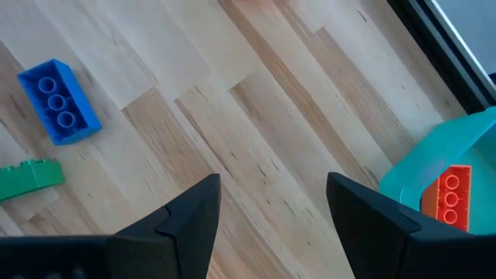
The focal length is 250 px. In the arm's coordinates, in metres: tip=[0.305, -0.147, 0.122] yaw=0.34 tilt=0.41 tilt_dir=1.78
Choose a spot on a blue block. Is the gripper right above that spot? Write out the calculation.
Blue block: at (49, 81)
Where the gripper would land: (256, 166)
Gap right in the image ≈ -0.176 m
Gap up in the image ≈ 0.072 m
Image right, in the arm's axes = (cos(yaw), sin(yaw)) = (cos(0.34), sin(0.34)) = (0.943, 0.333)
Image up, in the arm's axes = (-sin(yaw), cos(yaw)) = (-0.333, 0.943)
Move = gap right × image right + gap up × image up = -0.176 × (0.943, 0.333) + 0.072 × (-0.333, 0.943) = (-0.190, 0.009) m
Target = tip + move = (0.305, -0.147) + (-0.190, 0.009) = (0.115, -0.138) m
Length of the move = √((-0.190)² + 0.009²) = 0.190 m
Lined up (within 0.02 m)? 0.190 ≥ 0.02, so no
